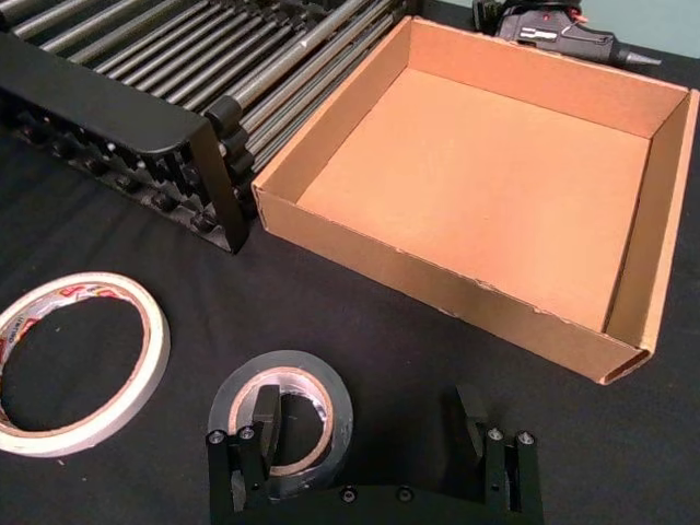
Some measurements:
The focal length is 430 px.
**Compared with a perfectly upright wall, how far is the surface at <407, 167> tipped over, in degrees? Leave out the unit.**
90

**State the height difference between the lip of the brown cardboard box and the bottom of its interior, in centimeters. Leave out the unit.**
3.8

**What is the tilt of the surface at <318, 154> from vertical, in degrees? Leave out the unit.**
1

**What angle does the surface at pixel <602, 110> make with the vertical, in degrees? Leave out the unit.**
2

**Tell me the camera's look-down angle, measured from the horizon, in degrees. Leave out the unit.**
55

